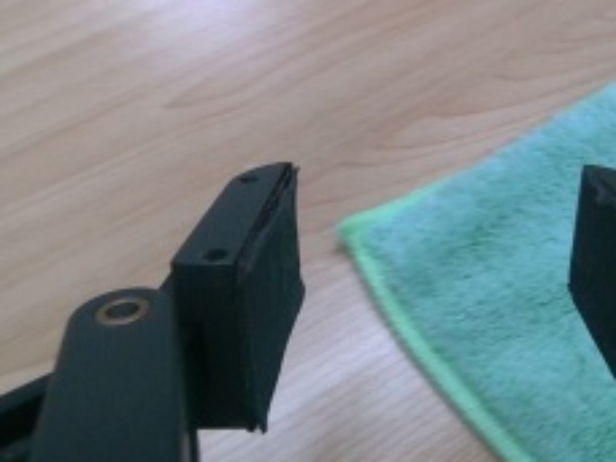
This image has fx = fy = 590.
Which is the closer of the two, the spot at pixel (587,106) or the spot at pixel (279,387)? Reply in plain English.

Going with the spot at pixel (279,387).

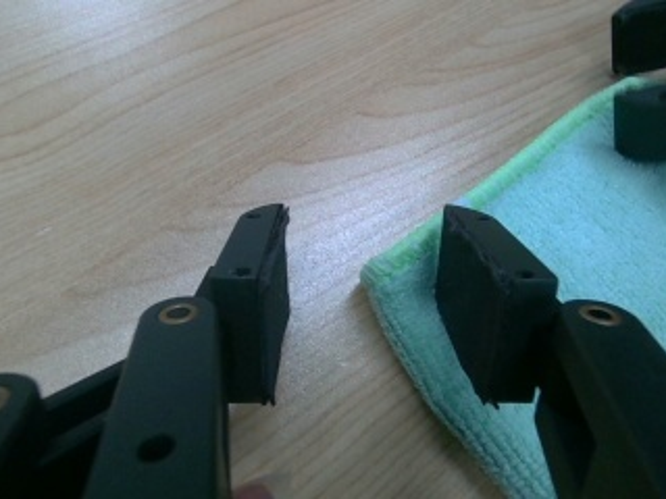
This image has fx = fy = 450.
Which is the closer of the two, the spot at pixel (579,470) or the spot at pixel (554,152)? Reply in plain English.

Going with the spot at pixel (579,470).

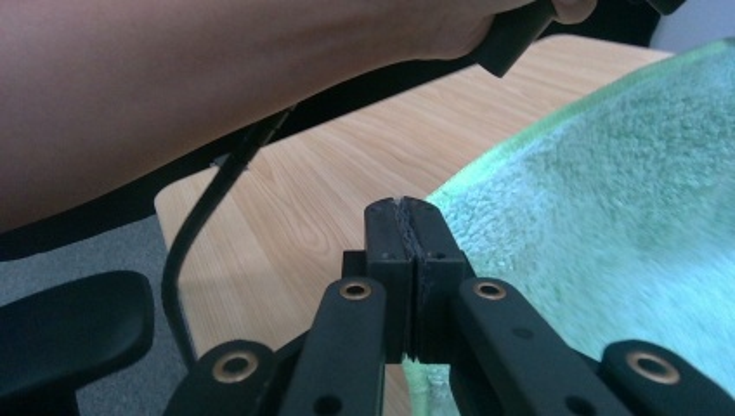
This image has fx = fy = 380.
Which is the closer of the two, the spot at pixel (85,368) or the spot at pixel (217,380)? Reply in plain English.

Going with the spot at pixel (217,380).

